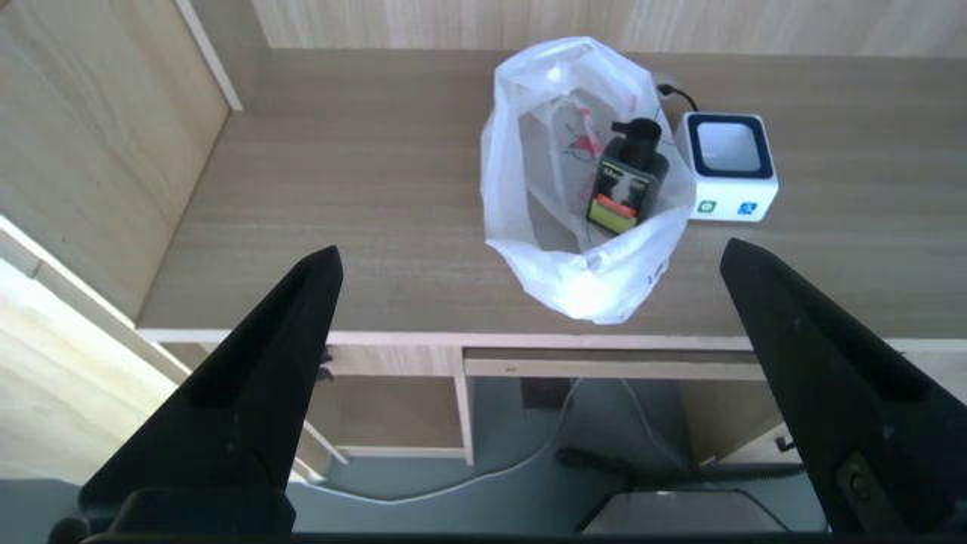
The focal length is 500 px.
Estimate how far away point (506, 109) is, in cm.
51.1
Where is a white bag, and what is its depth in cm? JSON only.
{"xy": [568, 88], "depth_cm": 59.3}
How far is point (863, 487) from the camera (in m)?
0.081
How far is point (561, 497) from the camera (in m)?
1.031
